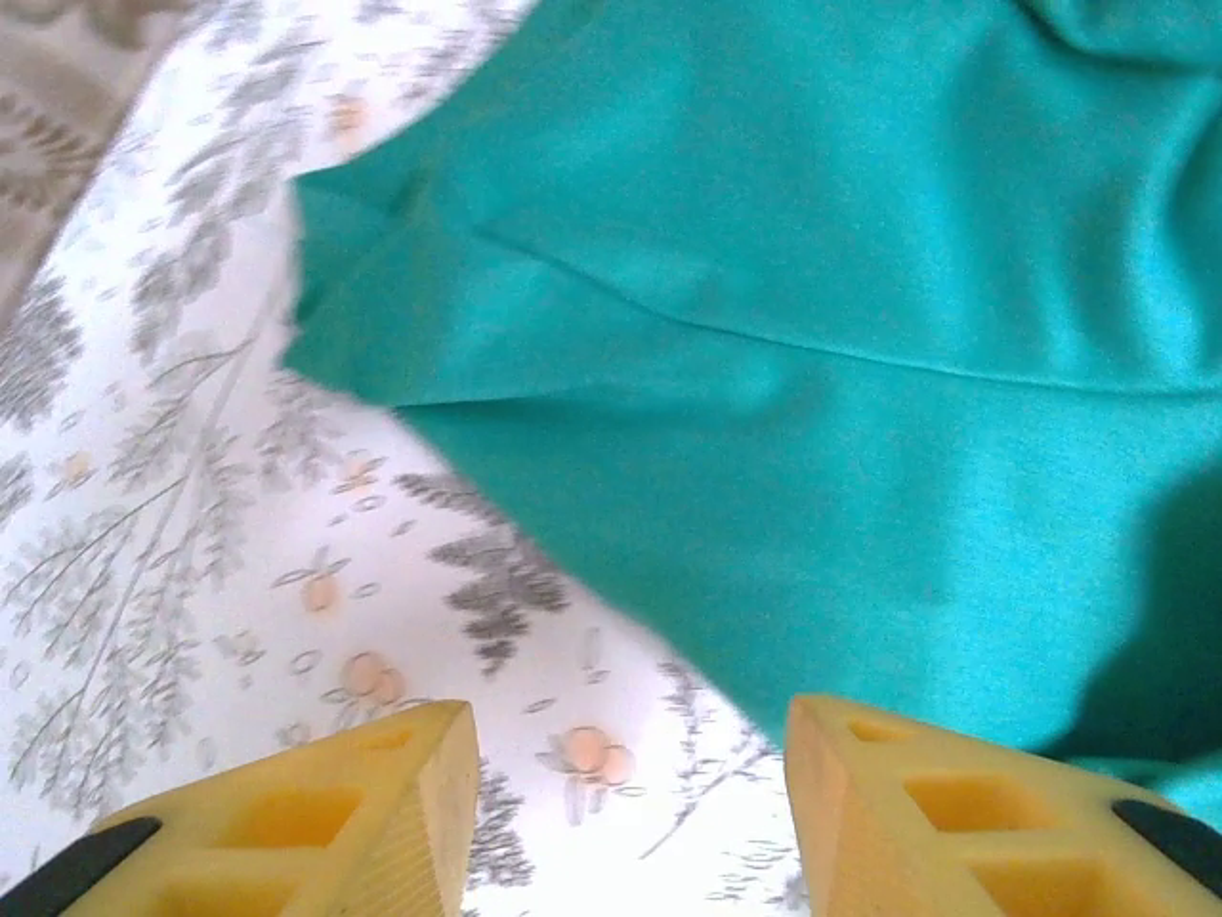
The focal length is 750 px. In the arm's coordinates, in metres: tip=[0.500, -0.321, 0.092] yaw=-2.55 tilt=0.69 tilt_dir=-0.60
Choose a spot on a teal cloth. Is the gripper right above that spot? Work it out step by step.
Teal cloth: pixel (808, 310)
Where the gripper would land: (712, 683)
Offset right in the picture ≈ 0.023 m
Offset up in the picture ≈ 0.069 m
Picture right, in the arm's axes = (cos(yaw), sin(yaw)) = (cos(-2.55), sin(-2.55)) = (-0.830, -0.558)
Picture up, in the arm's axes = (-sin(yaw), cos(yaw)) = (0.558, -0.830)
Move = offset right * picture right + offset up * picture up = 0.023 * (-0.830, -0.558) + 0.069 * (0.558, -0.830) = (0.019, -0.070) m
New position = tip + move = (0.500, -0.321) + (0.019, -0.070) = (0.519, -0.391) m
Length of the move = sqrt(0.019^2 + (-0.070)^2) = 0.073 m
Lined up (within 0.02 m)? 0.073 >= 0.02, so no
